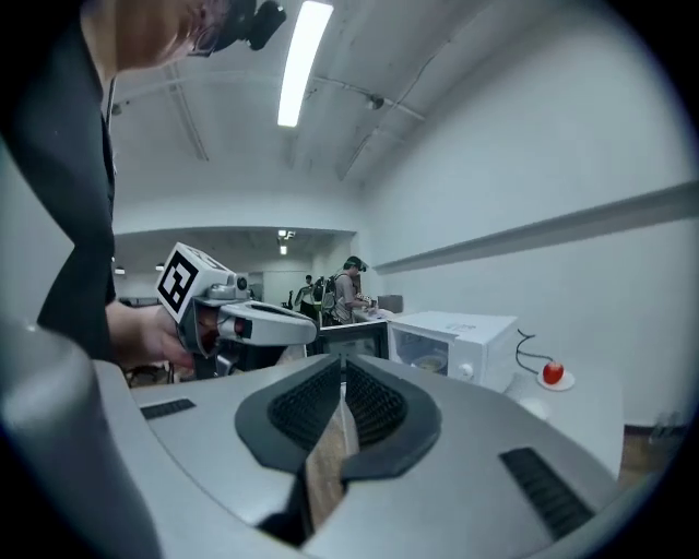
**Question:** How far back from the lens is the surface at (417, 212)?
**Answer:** 5.9 feet

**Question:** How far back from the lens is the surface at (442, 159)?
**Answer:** 4.4 feet

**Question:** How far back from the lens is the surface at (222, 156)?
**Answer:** 6.8 feet

